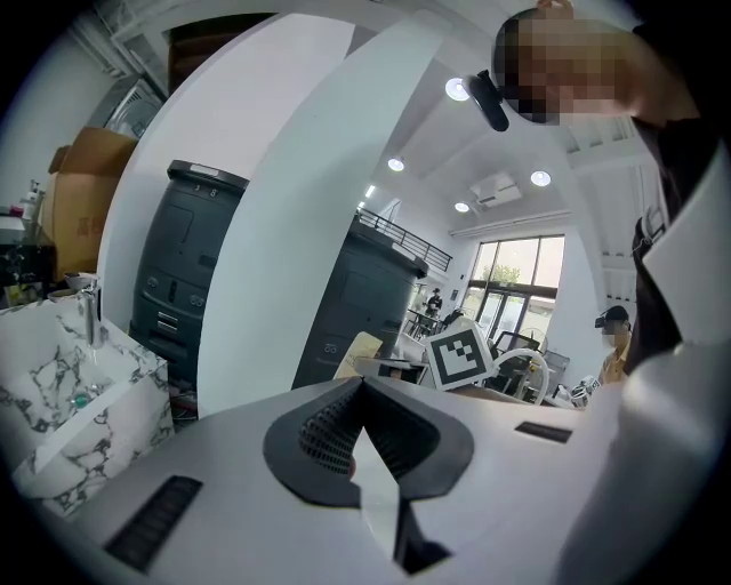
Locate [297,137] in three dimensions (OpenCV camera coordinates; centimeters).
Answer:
(-12.6, -30.2, 25.6)

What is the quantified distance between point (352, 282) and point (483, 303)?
6.40m

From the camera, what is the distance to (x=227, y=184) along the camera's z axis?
44.3 cm

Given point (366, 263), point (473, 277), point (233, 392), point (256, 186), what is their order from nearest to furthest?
point (256, 186) < point (233, 392) < point (366, 263) < point (473, 277)

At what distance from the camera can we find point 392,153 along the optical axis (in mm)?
4743

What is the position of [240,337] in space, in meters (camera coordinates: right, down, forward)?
(-0.234, 0.085, 0.286)

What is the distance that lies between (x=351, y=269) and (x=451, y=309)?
661.0cm

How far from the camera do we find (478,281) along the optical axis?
18.841 ft

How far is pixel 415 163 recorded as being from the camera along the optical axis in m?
4.82

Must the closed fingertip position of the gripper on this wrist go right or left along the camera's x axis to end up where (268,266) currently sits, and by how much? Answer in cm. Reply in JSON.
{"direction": "left", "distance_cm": 17.5}

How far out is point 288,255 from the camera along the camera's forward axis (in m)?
0.29

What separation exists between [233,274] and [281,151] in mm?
248

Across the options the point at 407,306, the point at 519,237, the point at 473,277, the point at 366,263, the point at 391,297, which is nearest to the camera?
the point at 366,263

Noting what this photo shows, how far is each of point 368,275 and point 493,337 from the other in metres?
6.00

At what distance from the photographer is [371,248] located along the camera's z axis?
0.64 meters

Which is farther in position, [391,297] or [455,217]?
[455,217]

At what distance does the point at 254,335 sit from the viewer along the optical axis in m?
0.29

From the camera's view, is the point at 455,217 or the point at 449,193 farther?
the point at 455,217

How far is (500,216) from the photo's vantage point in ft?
15.14

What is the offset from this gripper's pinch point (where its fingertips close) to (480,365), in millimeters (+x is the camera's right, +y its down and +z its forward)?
(123, 27, 53)

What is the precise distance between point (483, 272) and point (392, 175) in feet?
15.90

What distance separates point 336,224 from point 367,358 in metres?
0.24

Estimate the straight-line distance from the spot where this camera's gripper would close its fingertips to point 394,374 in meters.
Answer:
0.13

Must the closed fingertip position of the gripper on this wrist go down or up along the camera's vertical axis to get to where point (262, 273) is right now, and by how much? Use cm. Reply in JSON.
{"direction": "up", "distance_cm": 8.8}

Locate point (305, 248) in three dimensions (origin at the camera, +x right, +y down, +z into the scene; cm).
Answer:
(-10.3, -8.0, 29.6)

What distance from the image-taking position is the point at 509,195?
12.838 feet

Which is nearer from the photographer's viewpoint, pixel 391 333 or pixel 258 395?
pixel 258 395
